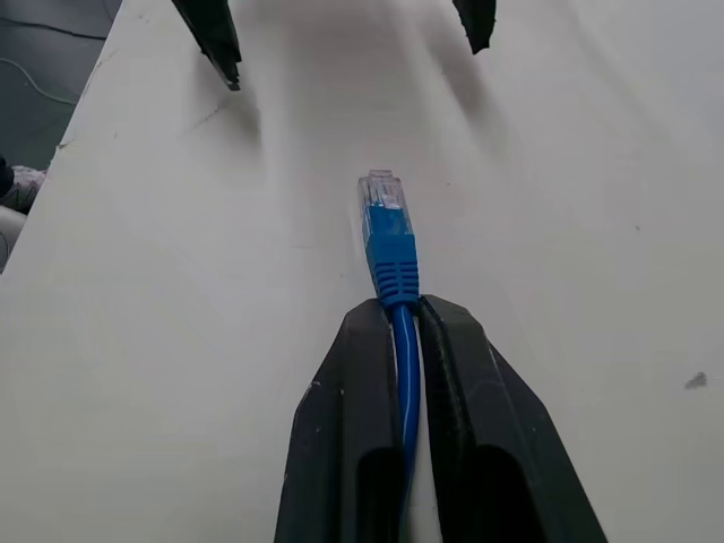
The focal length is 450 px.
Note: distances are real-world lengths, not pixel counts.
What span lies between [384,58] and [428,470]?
0.462 ft

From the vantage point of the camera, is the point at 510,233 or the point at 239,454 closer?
the point at 239,454

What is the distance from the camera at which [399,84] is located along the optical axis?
0.514 feet

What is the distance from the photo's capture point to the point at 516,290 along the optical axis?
0.114 metres

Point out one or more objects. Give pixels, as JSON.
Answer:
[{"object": "blue ethernet cable", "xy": [391, 257]}]

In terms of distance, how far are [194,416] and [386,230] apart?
0.189 feet

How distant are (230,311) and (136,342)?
2.2cm

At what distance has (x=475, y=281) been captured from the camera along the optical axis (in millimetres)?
114

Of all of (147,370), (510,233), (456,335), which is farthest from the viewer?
(510,233)

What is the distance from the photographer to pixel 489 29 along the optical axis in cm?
12.9

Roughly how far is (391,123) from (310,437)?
111mm

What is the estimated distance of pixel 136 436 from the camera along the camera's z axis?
0.090 meters

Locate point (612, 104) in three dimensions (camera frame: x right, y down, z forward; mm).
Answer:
(92, -60, 159)

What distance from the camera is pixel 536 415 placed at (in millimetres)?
65

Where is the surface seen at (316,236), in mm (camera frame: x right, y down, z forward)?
(-11, -9, 119)

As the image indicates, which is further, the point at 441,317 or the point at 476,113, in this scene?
the point at 476,113

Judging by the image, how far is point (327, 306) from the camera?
10.8 centimetres

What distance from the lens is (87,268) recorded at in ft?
0.365
